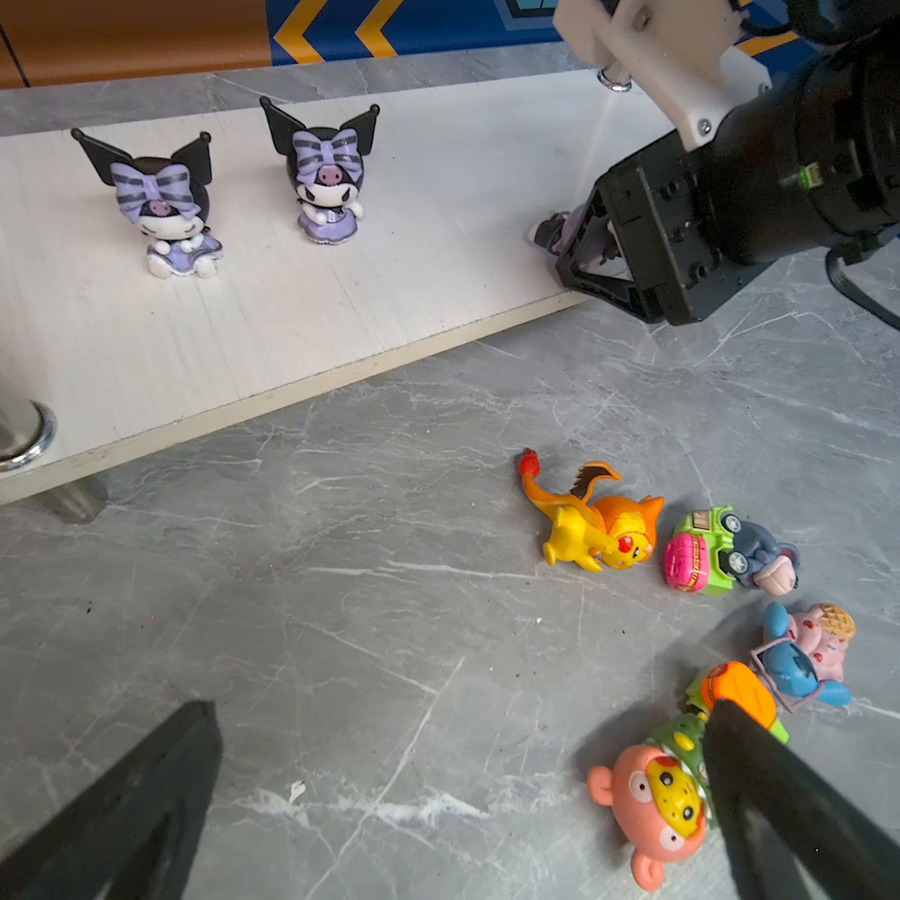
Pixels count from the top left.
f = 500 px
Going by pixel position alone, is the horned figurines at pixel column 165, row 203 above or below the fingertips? The horned figurines at pixel column 165, row 203 appears above the fingertips in the 2D image.
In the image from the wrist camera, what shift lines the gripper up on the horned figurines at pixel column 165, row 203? Just 132mm left and 75mm up.
